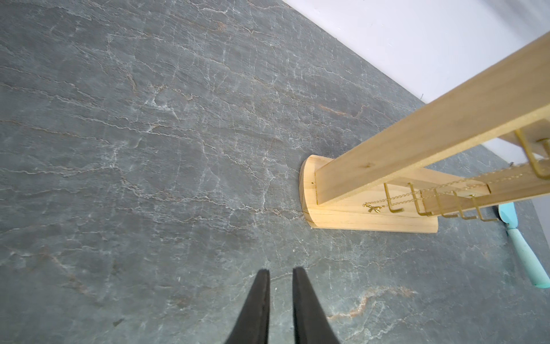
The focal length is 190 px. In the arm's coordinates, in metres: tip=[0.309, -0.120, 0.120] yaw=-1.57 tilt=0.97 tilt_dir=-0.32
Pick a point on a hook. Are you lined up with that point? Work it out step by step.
Hook: pixel (428, 213)
Where the gripper would land if lowered straight down: (229, 271)
Error right in the picture ≈ 0.297 m
Error up in the picture ≈ 0.074 m
Picture right, in the arm's axes = (cos(yaw), sin(yaw)) = (cos(-1.57), sin(-1.57)) = (0.001, -1.000)
Picture up, in the arm's axes = (-sin(yaw), cos(yaw)) = (1.000, 0.001)
Move = error right · picture right + error up · picture up = 0.297 · (0.001, -1.000) + 0.074 · (1.000, 0.001) = (0.074, -0.297) m
Target = tip + move = (0.309, -0.120) + (0.074, -0.297) = (0.383, -0.417) m
Distance to move = √(0.074² + (-0.297)²) = 0.306 m
Lined up (within 0.02 m)? 0.306 ≥ 0.02, so no
